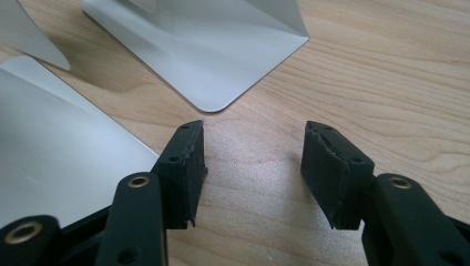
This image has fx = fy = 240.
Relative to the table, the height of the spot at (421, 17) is 0.0 cm.
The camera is 10.3 cm above the table.
